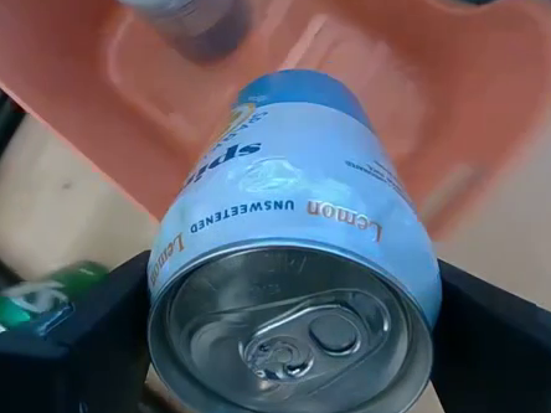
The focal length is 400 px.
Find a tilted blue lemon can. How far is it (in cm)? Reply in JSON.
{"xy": [297, 242], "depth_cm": 7.1}
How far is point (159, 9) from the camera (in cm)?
22.8
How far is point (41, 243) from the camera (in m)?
0.358
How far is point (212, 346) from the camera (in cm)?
8.7
